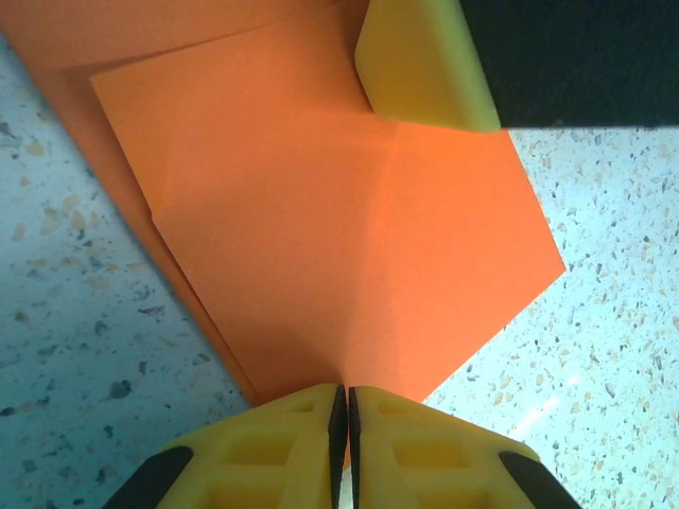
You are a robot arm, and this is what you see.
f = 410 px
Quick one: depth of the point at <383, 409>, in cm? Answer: 7.7 cm
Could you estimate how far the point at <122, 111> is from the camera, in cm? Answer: 7.4 cm
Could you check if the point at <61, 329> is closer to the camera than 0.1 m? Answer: yes
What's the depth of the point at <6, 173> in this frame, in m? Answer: 0.070 m
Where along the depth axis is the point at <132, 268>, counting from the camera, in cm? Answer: 7.7 cm
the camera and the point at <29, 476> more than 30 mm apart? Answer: yes
